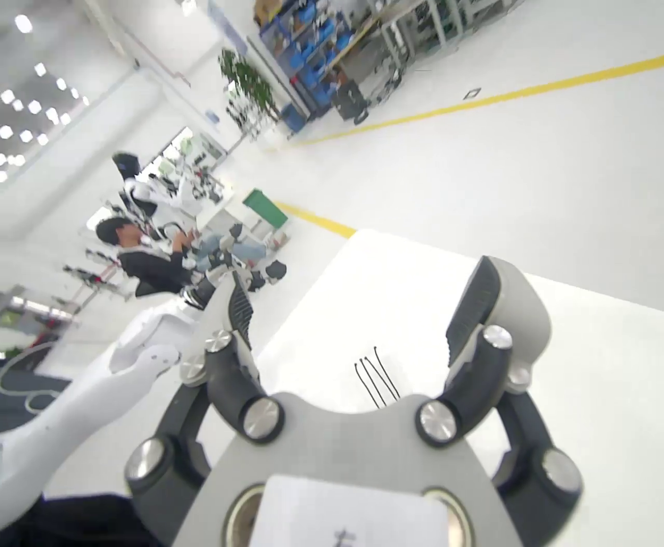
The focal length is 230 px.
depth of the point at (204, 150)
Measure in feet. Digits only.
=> 18.6
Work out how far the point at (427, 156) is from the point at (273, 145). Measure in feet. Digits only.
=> 15.4
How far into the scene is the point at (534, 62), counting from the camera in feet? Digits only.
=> 6.0
